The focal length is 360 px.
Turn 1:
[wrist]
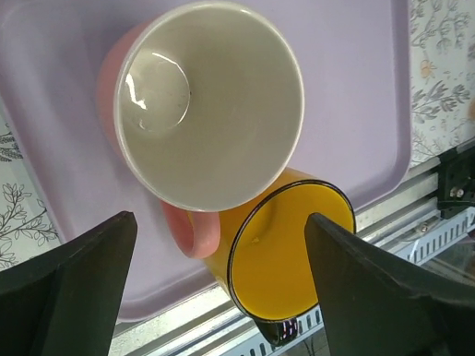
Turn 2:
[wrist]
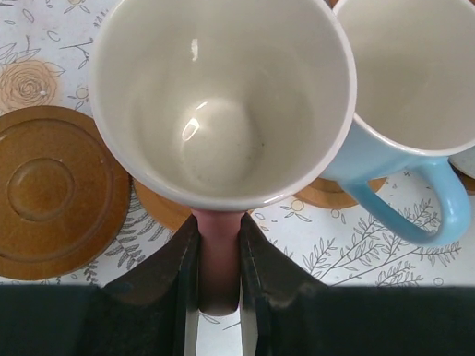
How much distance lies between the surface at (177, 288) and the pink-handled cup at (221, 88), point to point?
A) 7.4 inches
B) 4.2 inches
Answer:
B)
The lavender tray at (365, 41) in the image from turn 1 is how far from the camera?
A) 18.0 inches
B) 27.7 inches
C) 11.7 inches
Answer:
C)
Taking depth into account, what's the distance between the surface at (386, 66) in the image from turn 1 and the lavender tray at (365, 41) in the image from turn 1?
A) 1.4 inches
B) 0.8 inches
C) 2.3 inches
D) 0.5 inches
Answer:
A)
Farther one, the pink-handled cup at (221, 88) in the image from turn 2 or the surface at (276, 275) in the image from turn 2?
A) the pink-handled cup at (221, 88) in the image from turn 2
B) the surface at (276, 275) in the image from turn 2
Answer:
A)
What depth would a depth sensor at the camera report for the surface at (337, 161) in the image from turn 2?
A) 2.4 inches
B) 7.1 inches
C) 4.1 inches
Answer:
B)
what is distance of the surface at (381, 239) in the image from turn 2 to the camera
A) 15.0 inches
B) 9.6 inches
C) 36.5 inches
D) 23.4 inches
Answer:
B)
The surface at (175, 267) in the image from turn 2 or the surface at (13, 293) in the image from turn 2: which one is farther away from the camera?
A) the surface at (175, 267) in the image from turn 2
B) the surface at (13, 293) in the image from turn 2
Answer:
A)
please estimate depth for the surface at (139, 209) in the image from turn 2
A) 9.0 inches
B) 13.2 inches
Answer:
A)
